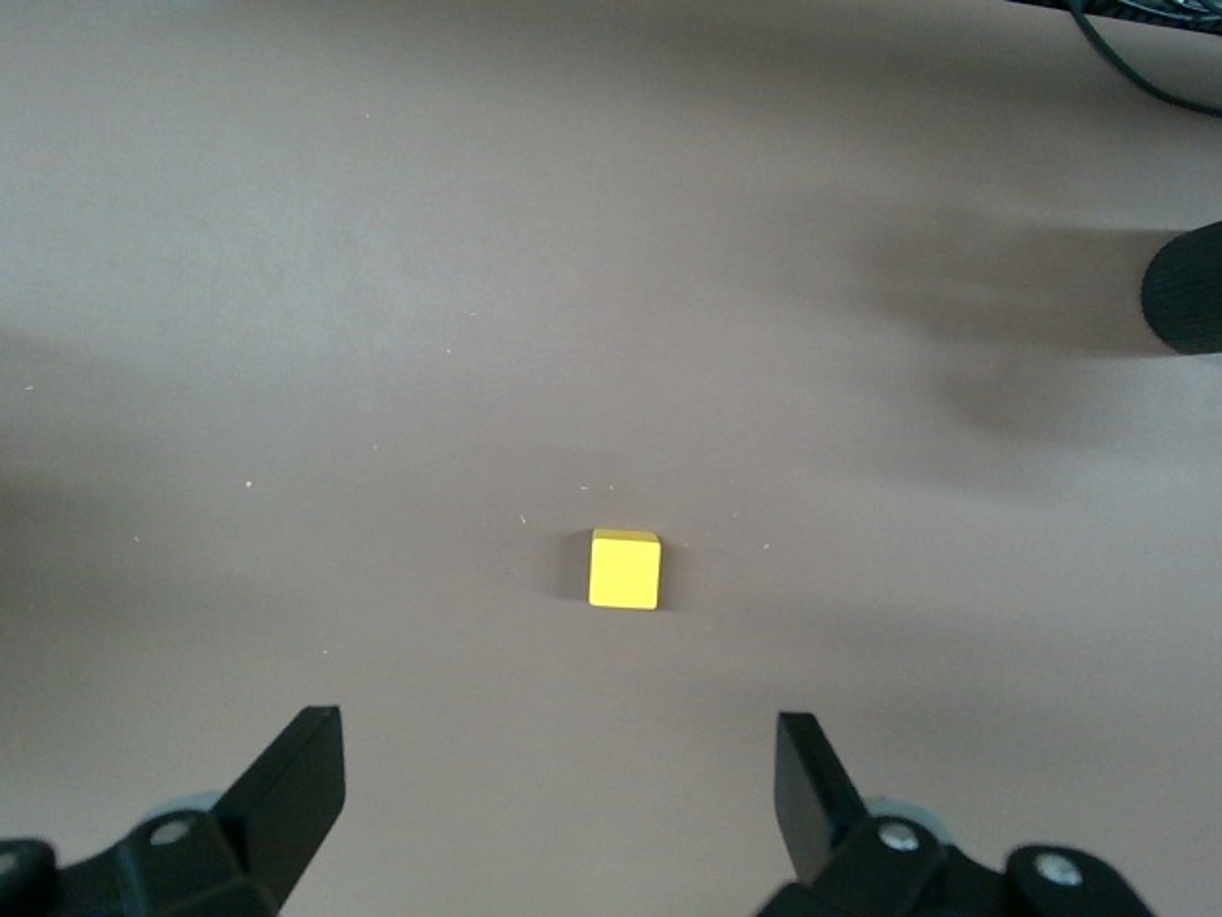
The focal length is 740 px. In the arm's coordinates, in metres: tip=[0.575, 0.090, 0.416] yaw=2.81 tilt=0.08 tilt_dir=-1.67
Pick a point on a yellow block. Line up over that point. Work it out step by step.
Yellow block: pixel (625, 558)
Going straight down, the gripper lands at: (608, 517)
Gap right in the picture ≈ 0.013 m
Gap up in the picture ≈ -0.025 m
Picture right, in the arm's axes = (cos(yaw), sin(yaw)) = (cos(2.81), sin(2.81)) = (-0.946, 0.326)
Picture up, in the arm's axes = (-sin(yaw), cos(yaw)) = (-0.326, -0.946)
Move = gap right × picture right + gap up × picture up = 0.013 × (-0.946, 0.326) + (-0.025) × (-0.326, -0.946) = (-0.004, 0.028) m
Target = tip + move = (0.575, 0.090) + (-0.004, 0.028) = (0.571, 0.118) m
Length of the move = √((-0.004)² + 0.028²) = 0.028 m
Already lined up (within 0.02 m)? 0.028 ≥ 0.02, so no
